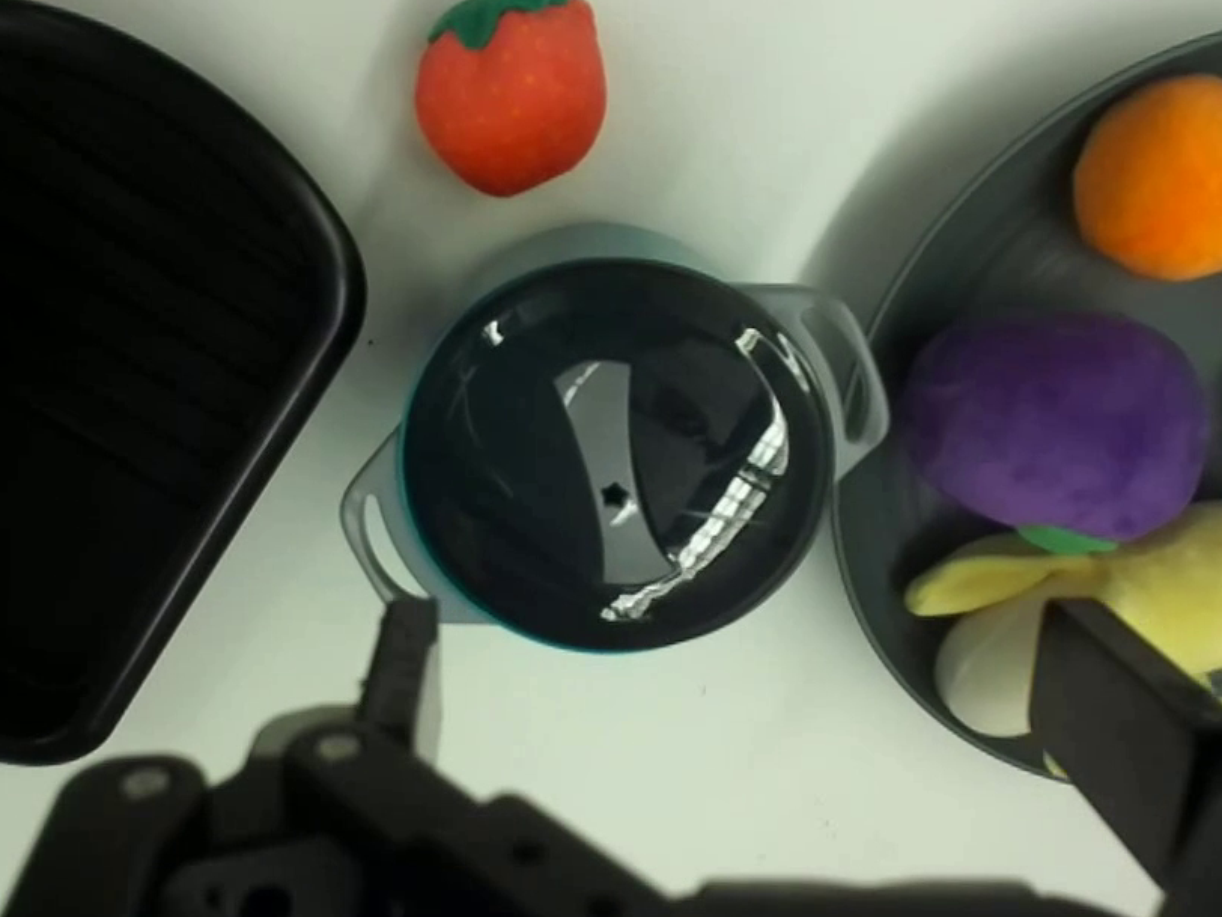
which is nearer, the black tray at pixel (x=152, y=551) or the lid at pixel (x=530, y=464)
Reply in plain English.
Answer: the lid
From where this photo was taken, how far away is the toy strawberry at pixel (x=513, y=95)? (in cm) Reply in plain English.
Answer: Roughly 29.5 centimetres.
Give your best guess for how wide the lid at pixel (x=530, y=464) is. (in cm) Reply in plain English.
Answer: Probably around 11.1 centimetres.
